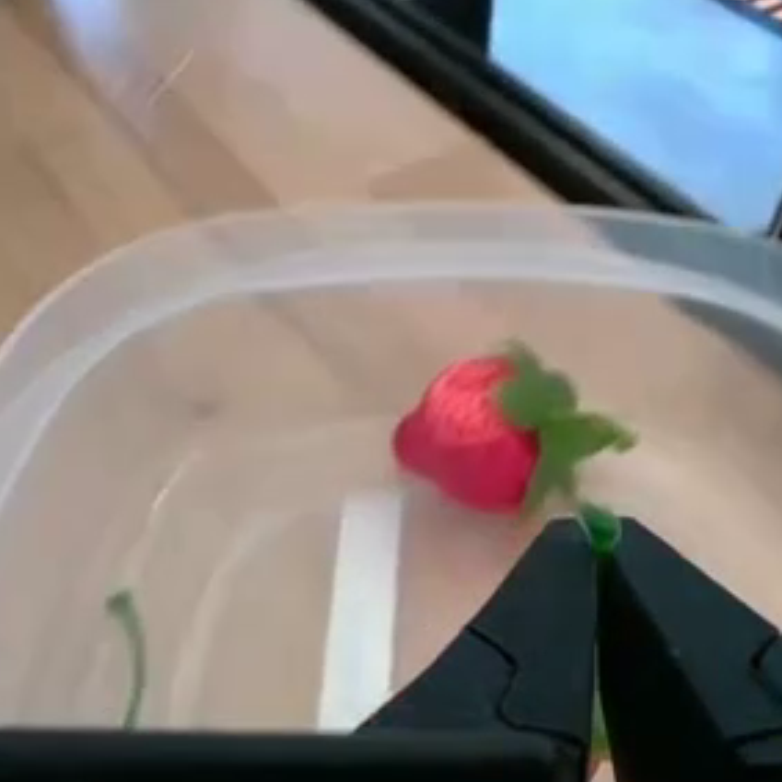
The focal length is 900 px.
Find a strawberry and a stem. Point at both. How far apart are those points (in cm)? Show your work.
Strawberry: at (493, 437), depth ≈ 16.9 cm
Stem: at (120, 603), depth ≈ 16.9 cm
Offset across the image ≈ 7.7 cm
Depth offset = 16.9 - 16.9 = 0.0 cm
Straight-line distance = √(offset across the image² + depth offset²) = √(7.7² + 0.0²) = 7.7 cm
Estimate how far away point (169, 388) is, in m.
0.199
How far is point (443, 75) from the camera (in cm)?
29.6
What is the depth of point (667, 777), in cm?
7.1
